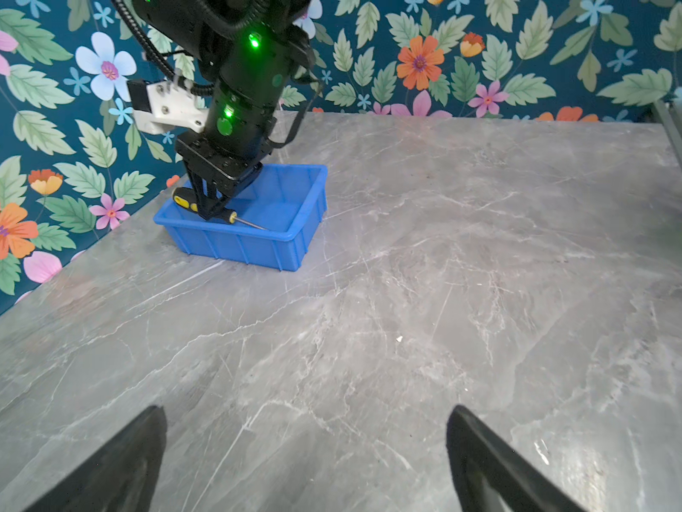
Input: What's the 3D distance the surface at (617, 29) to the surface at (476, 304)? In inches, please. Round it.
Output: approx. 19 in
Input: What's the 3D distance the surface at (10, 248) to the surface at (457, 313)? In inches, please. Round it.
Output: approx. 23 in
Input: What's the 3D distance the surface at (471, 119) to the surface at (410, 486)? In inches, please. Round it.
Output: approx. 22 in
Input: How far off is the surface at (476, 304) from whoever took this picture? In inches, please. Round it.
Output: approx. 11 in
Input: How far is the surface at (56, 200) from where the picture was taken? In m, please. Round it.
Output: approx. 0.39 m
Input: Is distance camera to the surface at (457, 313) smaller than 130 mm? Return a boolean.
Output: false
